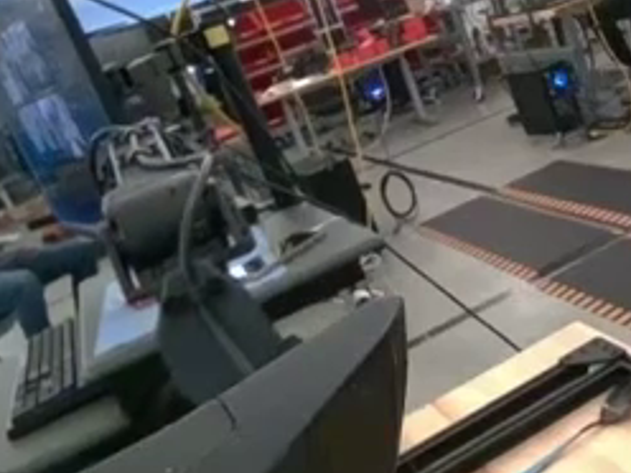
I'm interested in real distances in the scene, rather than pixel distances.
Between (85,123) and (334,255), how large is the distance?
1.331 ft

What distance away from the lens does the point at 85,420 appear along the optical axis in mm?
1323

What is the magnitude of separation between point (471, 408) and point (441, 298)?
3.147 metres

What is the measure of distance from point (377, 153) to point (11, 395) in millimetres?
5705

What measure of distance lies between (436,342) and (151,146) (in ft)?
10.145

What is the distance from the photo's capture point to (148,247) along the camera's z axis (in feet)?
1.820

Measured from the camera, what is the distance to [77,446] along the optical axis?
1.271 metres

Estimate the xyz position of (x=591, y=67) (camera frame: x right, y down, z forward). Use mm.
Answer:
(2027, -1253, 5792)

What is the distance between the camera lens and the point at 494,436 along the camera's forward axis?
903mm

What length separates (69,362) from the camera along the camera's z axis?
1.433m

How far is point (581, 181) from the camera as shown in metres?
4.883

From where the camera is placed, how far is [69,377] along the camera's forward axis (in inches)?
54.34

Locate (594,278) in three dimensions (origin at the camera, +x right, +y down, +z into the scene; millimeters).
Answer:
(1246, 194, 3551)

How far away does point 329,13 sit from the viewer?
6.165 m

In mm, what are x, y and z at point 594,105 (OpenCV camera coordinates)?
(2077, -983, 5884)

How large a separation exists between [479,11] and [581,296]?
331.9cm

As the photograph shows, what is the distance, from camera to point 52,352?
155.7cm

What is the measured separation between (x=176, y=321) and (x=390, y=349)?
17.08 inches
